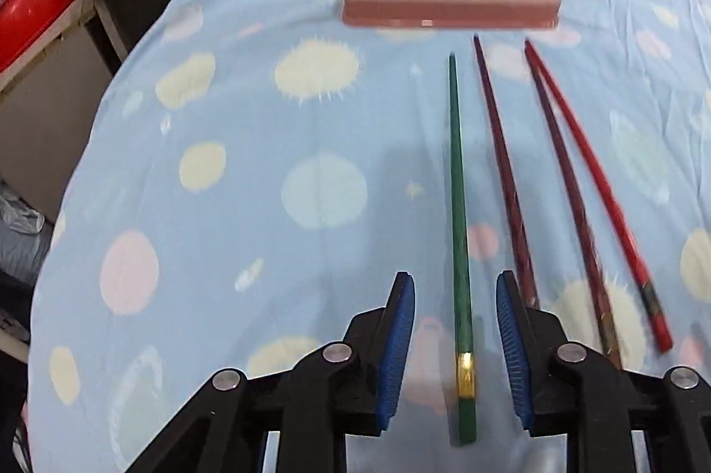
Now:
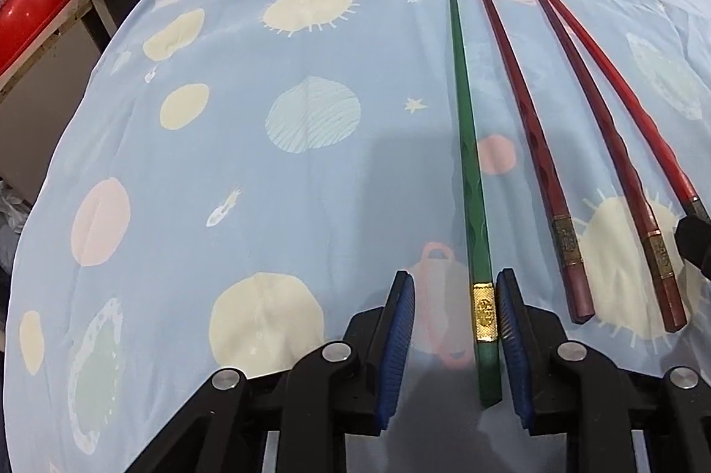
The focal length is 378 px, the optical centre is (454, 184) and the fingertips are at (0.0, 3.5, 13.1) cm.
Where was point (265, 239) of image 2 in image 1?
[287, 307]
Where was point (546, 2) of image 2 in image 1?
[538, 79]
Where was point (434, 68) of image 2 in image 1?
[432, 151]
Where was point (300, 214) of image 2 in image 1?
[317, 288]
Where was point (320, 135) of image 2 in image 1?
[331, 214]
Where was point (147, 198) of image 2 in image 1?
[174, 257]
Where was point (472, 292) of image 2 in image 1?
[457, 360]
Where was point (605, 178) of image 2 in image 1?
[571, 263]
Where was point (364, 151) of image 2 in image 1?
[369, 232]
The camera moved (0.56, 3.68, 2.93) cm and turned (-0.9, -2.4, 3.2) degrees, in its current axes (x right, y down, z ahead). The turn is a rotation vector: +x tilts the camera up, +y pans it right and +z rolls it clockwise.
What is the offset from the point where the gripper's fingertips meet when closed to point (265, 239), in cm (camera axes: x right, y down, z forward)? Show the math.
In image 1: (287, 307)
Lens distortion: too large to triangulate
Depth by eye ≈ 13.0 cm
Right of the camera ≈ -7.2 cm
Down from the camera ≈ 2.1 cm
From the fingertips = (right, down, depth) - fingertips = (-7.2, 2.1, 13.0) - (0.0, 3.5, 13.1) = (-7.2, -1.4, -0.1) cm
Would the fingertips close on that exact spot? no
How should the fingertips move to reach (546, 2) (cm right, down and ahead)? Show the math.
In image 1: (538, 79)
Lens distortion: too large to triangulate
Depth by eye ≈ 22.1 cm
Right of the camera ≈ 6.0 cm
Down from the camera ≈ -11.8 cm
From the fingertips = (right, down, depth) - fingertips = (6.0, -11.8, 22.1) - (0.0, 3.5, 13.1) = (6.0, -15.3, 9.0) cm
Would the fingertips close on that exact spot? no
